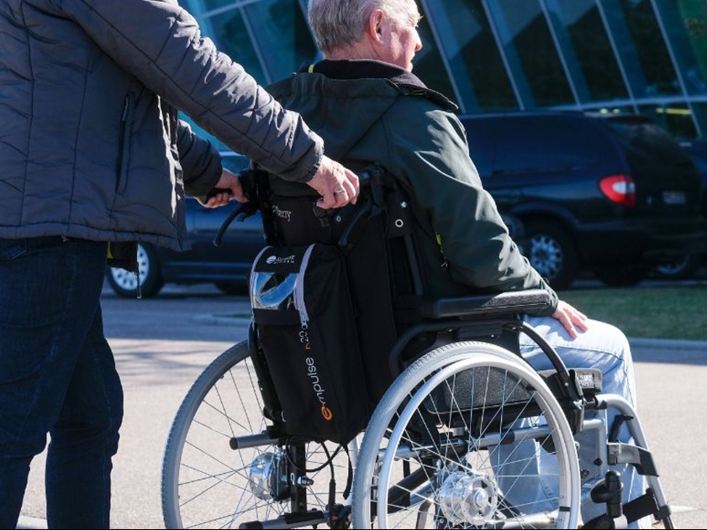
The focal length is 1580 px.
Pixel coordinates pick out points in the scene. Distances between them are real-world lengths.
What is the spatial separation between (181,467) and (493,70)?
20.5 metres

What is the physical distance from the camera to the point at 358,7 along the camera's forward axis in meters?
3.75

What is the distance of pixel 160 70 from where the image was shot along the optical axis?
10.9 ft

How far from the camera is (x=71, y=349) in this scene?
3471mm

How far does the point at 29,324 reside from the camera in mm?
3377

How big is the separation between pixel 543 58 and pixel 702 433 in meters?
17.7

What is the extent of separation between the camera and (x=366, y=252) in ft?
11.9

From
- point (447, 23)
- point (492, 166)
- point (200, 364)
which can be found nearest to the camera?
point (200, 364)

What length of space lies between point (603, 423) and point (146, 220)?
1260mm

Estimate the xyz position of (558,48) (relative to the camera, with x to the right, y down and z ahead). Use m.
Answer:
(3.10, -3.28, 23.97)

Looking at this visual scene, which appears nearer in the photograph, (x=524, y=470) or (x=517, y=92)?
(x=524, y=470)

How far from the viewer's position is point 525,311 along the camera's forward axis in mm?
3758

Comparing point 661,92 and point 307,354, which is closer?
point 307,354

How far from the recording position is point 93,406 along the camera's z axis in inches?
146

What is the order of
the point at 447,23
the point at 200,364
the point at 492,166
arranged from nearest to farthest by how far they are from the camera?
1. the point at 200,364
2. the point at 492,166
3. the point at 447,23

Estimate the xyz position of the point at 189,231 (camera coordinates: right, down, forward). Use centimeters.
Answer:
(-157, -32, 1522)

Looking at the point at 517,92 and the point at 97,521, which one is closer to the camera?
the point at 97,521

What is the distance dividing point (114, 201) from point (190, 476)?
1.19m

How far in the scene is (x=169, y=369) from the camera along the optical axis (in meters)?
9.72

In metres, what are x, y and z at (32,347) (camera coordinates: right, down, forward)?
(-0.69, 0.18, 3.39)

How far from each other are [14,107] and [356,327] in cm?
93

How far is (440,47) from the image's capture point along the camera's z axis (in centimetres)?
2353

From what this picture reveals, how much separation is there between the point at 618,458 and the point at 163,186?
1.33 metres
